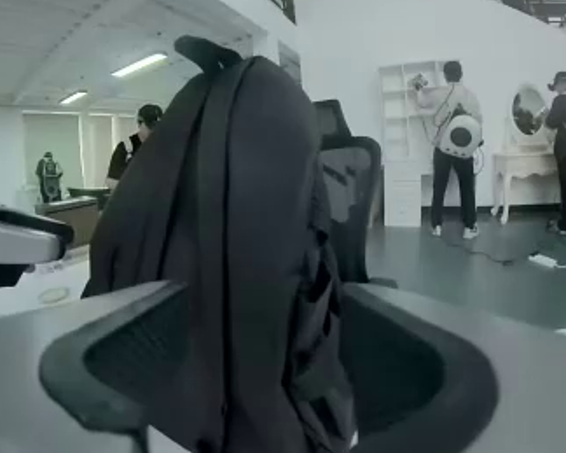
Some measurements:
Along the viewing direction, how far away is the surface at x=423, y=102? Report lengths in cm. Round it. Say it as you would aloud.
two hundred thirty-two centimetres
Along the viewing direction, how far away is the surface at x=369, y=100? Report lengths in cm. Round it. Say it as you would aloud.
two hundred fifty-five centimetres
Along the viewing direction, how far away is the surface at x=416, y=217? Report lengths in cm. Round it. Say it as you would aloud.
two hundred sixty-nine centimetres
Along the viewing direction, how far away is the surface at x=266, y=37? Report lengths in cm. Round it. Say it as you would aloud.
two hundred ten centimetres
Along the viewing direction, how far away is the surface at x=493, y=20? Report lengths in cm. Round it. Say it as you would aloud.
one hundred seventy-six centimetres
Along the viewing direction, how far away is the surface at x=455, y=55? Report lengths in cm. Round it. Say it as you would aloud.
two hundred six centimetres
distance from the surface at x=455, y=55 to the surface at x=369, y=100? Report lengths in cm. Round it. Say it as you would aloud.
one hundred five centimetres
